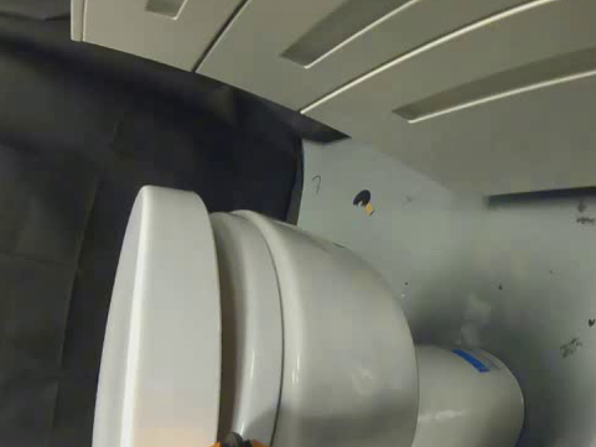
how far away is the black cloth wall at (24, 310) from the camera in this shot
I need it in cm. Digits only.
83.6
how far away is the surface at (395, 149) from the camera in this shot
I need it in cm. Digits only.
44.5
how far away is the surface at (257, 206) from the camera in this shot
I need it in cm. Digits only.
114.6
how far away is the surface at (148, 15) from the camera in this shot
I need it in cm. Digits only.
25.8
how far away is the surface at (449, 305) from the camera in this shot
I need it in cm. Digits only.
59.1
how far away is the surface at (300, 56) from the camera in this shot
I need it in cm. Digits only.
29.8
